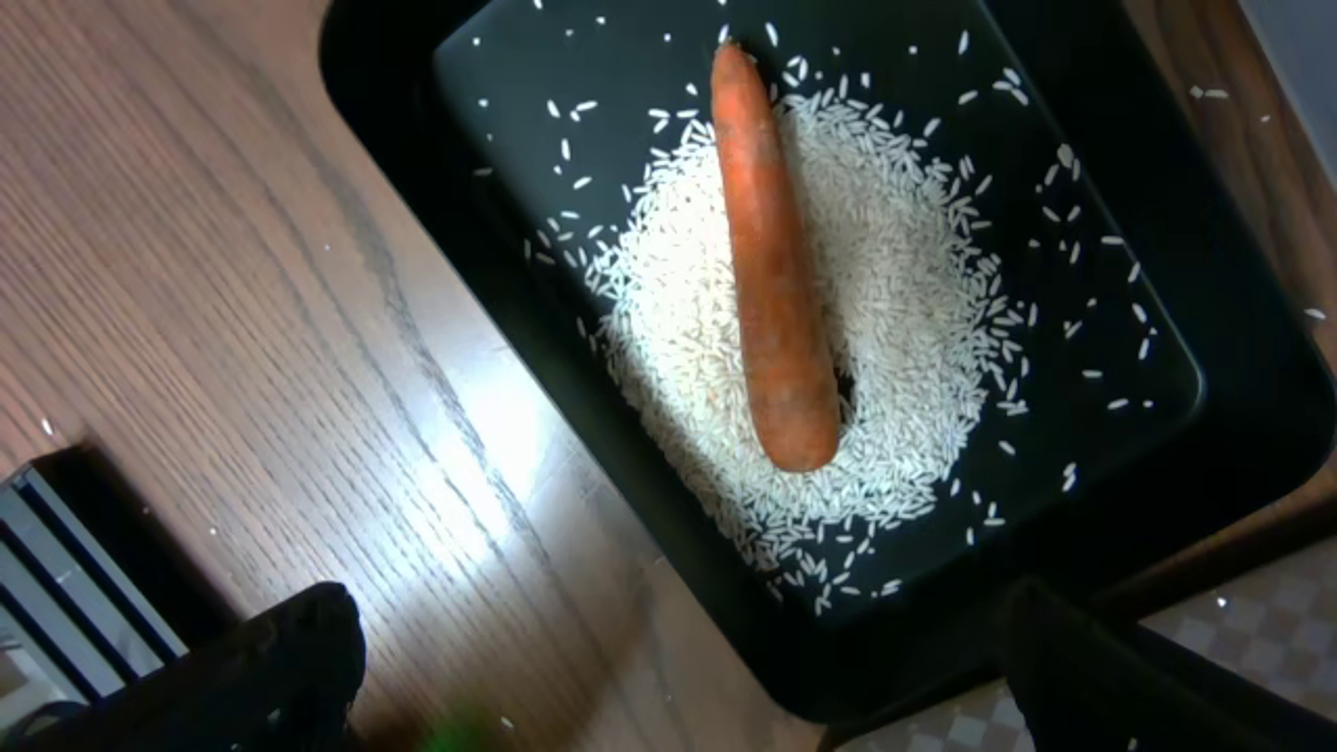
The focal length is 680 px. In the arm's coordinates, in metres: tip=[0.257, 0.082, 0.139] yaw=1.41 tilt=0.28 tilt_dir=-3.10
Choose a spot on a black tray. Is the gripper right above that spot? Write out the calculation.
Black tray: at (1214, 452)
Where the gripper would land: (694, 397)
Offset right in the image ≈ 0.170 m
Offset up in the image ≈ -0.011 m
Image right, in the arm's axes = (cos(yaw), sin(yaw)) = (cos(1.41), sin(1.41)) = (0.160, 0.987)
Image up, in the arm's axes = (-sin(yaw), cos(yaw)) = (-0.987, 0.160)
Move = offset right × image right + offset up × image up = 0.170 × (0.160, 0.987) + (-0.011) × (-0.987, 0.160) = (0.038, 0.166) m
New position = tip + move = (0.257, 0.082) + (0.038, 0.166) = (0.295, 0.248) m
Distance to move = √(0.038² + 0.166²) = 0.170 m
Lined up (within 0.02 m)? 0.170 ≥ 0.02, so no
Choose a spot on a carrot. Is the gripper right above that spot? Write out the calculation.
Carrot: at (786, 354)
Where the gripper would land: (694, 397)
Offset right in the image ≈ 0.028 m
Offset up in the image ≈ 0.020 m
Image right, in the arm's axes = (cos(yaw), sin(yaw)) = (cos(1.41), sin(1.41)) = (0.160, 0.987)
Image up, in the arm's axes = (-sin(yaw), cos(yaw)) = (-0.987, 0.160)
Move = offset right × image right + offset up × image up = 0.028 × (0.160, 0.987) + 0.020 × (-0.987, 0.160) = (-0.015, 0.031) m
New position = tip + move = (0.257, 0.082) + (-0.015, 0.031) = (0.242, 0.113) m
Distance to move = √((-0.015)² + 0.031²) = 0.034 m
Lined up (within 0.02 m)? 0.034 ≥ 0.02, so no
